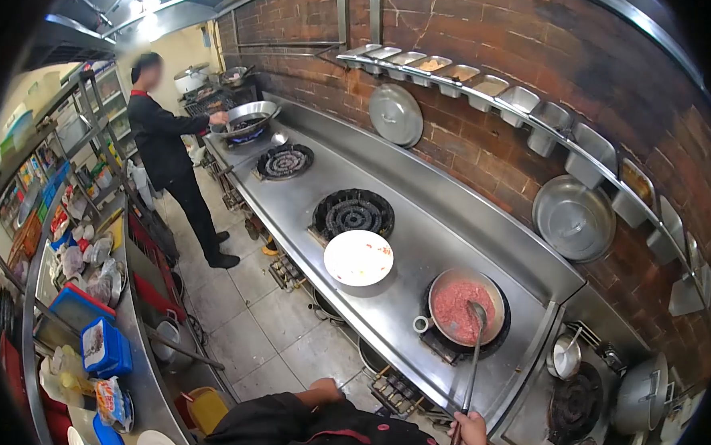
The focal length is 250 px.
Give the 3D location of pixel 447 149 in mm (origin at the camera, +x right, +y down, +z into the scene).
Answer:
(365, -297, 911)

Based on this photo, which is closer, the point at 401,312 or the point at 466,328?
the point at 466,328

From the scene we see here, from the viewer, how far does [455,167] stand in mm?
923

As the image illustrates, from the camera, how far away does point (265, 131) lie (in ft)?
5.182

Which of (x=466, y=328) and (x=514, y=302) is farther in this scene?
(x=514, y=302)

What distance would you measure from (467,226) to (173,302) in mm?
1692

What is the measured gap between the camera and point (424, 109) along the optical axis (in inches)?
34.73

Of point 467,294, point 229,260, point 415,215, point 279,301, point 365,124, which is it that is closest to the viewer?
point 467,294

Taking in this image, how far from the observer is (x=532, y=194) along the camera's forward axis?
0.698m

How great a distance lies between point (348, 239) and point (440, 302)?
0.386 m

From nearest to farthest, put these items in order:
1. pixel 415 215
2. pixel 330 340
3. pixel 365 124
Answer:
pixel 415 215, pixel 365 124, pixel 330 340

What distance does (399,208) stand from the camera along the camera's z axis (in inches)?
41.89

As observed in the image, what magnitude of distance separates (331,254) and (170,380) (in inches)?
54.11

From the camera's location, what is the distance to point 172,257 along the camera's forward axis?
1.723 meters

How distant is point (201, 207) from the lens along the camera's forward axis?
1478 mm

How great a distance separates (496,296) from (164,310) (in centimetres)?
176.4

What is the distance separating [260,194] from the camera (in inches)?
45.29

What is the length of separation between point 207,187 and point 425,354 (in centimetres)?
265.0

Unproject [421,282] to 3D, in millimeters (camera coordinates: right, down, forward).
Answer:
(231, 210, 827)

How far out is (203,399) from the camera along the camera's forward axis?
0.801m

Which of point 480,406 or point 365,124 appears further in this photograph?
point 365,124

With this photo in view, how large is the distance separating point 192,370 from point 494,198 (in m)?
1.797

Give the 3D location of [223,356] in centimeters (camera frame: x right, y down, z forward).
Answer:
(-87.2, 86.4, 127.8)
